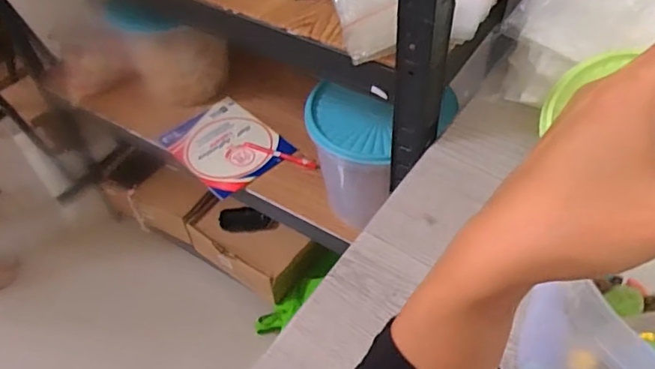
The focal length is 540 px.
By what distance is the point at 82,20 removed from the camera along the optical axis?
102.5cm

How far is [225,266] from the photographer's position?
1.146 meters

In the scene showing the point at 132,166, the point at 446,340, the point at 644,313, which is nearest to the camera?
the point at 446,340

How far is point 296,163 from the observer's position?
944 millimetres

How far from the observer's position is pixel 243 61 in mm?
1084

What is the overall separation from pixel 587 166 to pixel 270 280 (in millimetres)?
934

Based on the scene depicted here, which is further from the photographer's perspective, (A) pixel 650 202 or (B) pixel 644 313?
(B) pixel 644 313

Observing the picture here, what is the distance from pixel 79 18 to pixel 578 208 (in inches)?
41.32

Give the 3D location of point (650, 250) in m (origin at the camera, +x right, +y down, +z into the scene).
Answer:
(0.119, 0.025, 0.200)

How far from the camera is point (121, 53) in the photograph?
1.027 m

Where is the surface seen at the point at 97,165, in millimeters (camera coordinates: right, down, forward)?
(-652, -54, 1530)

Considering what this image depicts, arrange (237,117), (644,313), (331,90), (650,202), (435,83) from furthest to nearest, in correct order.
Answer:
(237,117)
(331,90)
(435,83)
(644,313)
(650,202)

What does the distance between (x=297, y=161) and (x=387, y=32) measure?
440 millimetres

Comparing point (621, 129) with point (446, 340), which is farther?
point (446, 340)

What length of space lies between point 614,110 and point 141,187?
46.79 inches

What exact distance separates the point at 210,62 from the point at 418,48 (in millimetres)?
596

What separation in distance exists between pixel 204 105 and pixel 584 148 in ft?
2.994

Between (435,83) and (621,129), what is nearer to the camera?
(621,129)

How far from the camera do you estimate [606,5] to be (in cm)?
59.9

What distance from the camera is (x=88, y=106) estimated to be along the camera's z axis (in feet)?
3.615

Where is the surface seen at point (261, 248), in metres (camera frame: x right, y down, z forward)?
(-0.141, 0.137, 1.160)

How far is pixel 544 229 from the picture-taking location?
20.8 centimetres

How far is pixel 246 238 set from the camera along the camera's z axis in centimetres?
116.6
